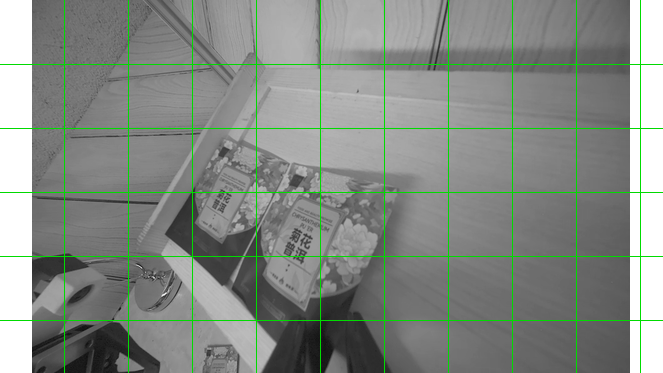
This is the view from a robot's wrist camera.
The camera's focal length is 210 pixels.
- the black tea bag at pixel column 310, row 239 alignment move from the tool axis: 1.0 cm to the left and 2.0 cm up.
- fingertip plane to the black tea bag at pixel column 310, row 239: 2.8 cm.
